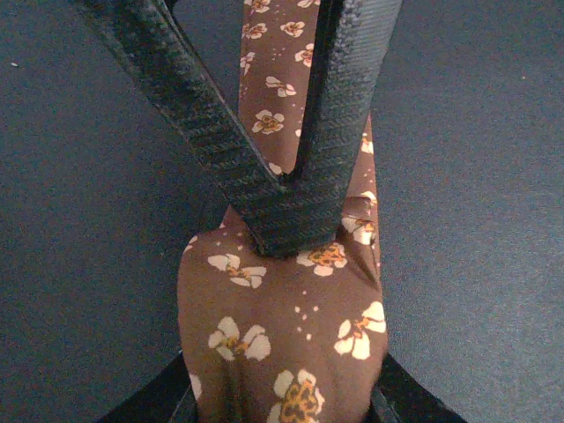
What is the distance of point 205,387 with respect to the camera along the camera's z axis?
58 mm

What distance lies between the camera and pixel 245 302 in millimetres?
62

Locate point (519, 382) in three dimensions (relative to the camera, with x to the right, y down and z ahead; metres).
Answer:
(0.062, 0.044, 0.090)

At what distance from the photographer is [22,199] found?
0.136 m

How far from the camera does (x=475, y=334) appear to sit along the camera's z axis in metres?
0.095

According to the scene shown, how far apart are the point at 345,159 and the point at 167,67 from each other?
0.035 m

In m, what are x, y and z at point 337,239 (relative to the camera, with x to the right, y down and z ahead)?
(0.011, 0.005, 0.073)

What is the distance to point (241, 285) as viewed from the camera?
65 millimetres

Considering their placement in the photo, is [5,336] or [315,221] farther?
[5,336]

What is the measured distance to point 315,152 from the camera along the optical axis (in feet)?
0.211

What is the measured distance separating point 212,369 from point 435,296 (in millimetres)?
72

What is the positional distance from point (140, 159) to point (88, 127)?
3.3 centimetres

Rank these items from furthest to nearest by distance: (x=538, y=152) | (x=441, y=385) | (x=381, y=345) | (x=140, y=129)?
(x=140, y=129)
(x=538, y=152)
(x=441, y=385)
(x=381, y=345)

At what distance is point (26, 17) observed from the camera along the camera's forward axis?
183 mm

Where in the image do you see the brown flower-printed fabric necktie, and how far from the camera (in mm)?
[290,352], 56 mm

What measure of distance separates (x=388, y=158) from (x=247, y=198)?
0.233 ft

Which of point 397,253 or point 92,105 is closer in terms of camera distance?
point 397,253

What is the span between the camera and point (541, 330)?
0.307 ft
